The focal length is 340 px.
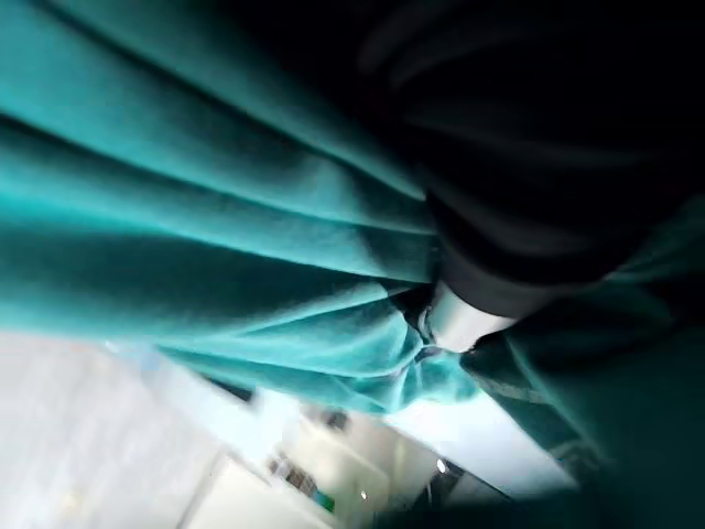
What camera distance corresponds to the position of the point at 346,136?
7.2cm

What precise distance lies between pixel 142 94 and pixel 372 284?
6.5 cm

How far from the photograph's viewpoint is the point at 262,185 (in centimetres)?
7.5

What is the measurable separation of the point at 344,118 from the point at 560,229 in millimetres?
46

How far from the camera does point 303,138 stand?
0.072 metres

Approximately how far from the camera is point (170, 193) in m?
0.074

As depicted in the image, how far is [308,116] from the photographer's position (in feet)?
0.227

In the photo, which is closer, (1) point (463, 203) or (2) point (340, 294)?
(1) point (463, 203)

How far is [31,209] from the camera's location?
7.0cm

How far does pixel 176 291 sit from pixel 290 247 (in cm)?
2.8

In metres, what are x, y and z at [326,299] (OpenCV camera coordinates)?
(-0.009, 0.004, 0.086)

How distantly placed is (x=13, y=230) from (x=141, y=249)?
0.072ft

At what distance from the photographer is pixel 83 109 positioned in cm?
6.3

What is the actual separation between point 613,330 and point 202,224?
3.90 inches

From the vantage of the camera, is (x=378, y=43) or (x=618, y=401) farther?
(x=618, y=401)

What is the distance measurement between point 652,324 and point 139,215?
4.50 inches

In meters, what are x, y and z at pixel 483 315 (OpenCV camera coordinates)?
(0.032, 0.008, 0.090)

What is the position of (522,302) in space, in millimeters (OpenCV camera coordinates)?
(37, 4, 79)

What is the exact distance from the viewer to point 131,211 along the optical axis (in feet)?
0.243

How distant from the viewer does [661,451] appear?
0.235 feet
